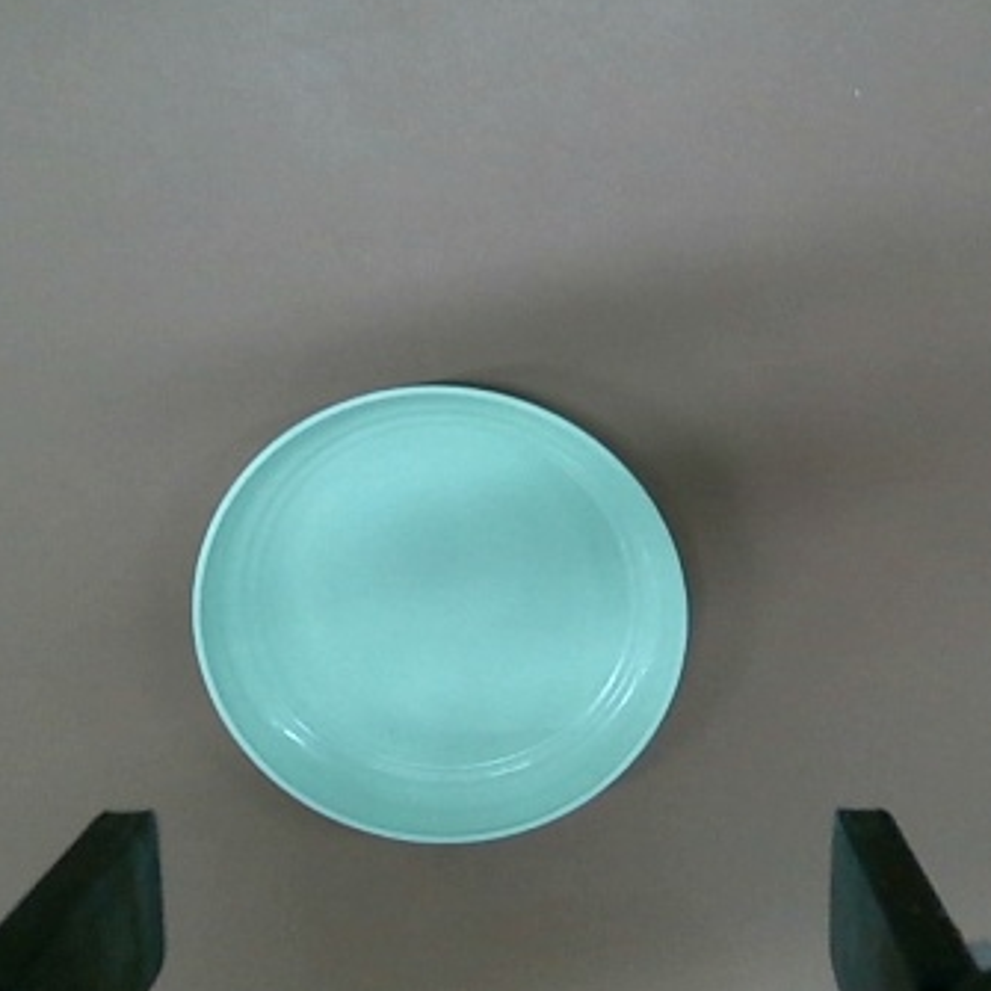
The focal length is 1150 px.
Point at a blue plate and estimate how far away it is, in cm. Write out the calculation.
Location: (439, 590)
Edge pixels: (196, 615), (687, 615)
Span in the image = 687 − 196 = 491 px
Physical span ≈ 19.7 cm
Depth = focal length × physical span ÷ span in the image = 1150 × 19.7 ÷ 491 = 46.1 cm
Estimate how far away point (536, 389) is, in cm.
46.4
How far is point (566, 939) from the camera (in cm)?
52.2
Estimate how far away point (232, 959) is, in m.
0.518
